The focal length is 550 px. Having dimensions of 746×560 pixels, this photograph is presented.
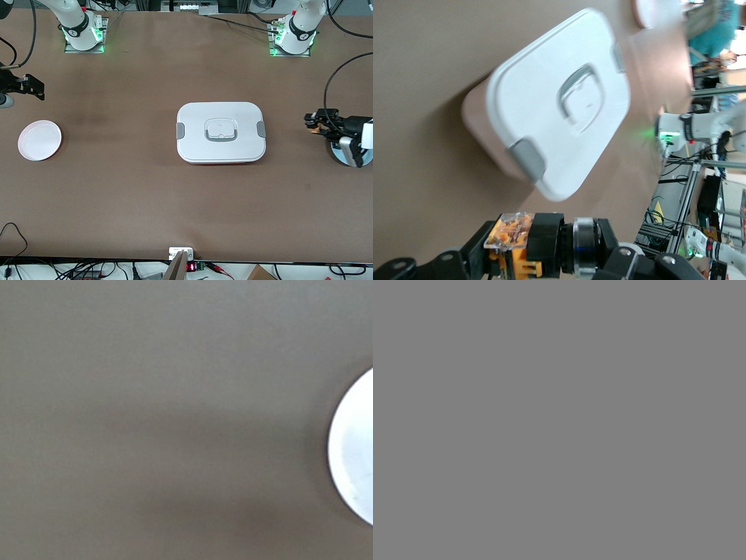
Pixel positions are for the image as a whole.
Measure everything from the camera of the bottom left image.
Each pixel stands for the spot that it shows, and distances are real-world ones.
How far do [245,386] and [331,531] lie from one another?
0.174m

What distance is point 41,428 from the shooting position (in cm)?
56.6

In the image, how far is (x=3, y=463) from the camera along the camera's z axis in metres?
0.577

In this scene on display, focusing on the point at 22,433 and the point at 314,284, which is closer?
the point at 314,284

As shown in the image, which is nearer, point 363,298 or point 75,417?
point 363,298

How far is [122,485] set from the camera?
1.862 ft

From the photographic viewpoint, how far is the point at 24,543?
0.589m

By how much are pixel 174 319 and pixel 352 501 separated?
0.826ft

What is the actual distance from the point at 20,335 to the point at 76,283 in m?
0.076

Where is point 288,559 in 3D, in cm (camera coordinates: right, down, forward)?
(10.8, 14.6, 56.2)

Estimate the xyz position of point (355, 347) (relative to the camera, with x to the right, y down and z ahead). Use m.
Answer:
(0.165, -0.071, 0.520)

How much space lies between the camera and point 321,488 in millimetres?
547

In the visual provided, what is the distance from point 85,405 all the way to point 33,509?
0.408 ft

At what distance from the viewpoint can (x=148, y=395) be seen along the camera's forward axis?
54.9 centimetres

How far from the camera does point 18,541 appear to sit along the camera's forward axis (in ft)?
1.934

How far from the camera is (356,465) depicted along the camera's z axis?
532 mm

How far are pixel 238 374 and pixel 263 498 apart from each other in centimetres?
13.0

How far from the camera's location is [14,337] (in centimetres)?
55.4

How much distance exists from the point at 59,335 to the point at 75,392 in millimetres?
57

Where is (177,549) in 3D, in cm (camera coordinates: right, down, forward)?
(-0.9, 13.5, 57.3)
